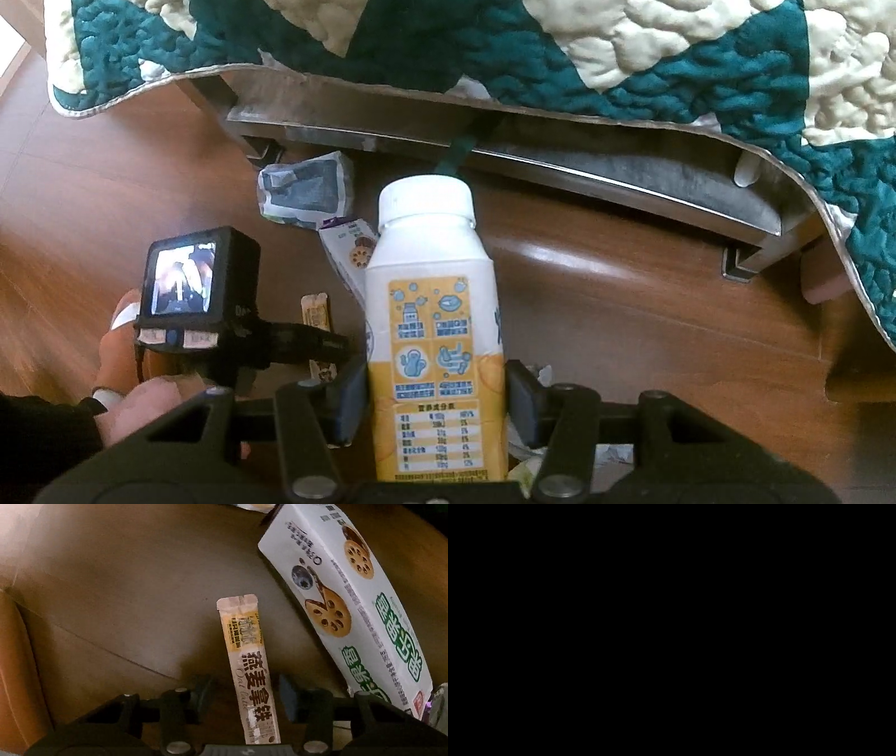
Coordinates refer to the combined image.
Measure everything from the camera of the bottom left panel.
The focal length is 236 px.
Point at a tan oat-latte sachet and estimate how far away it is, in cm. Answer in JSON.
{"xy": [248, 664], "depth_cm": 15.2}
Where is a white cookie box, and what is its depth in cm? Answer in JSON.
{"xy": [346, 601], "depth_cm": 12.0}
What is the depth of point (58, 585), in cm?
15.0
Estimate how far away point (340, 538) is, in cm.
12.1
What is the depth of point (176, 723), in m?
0.073
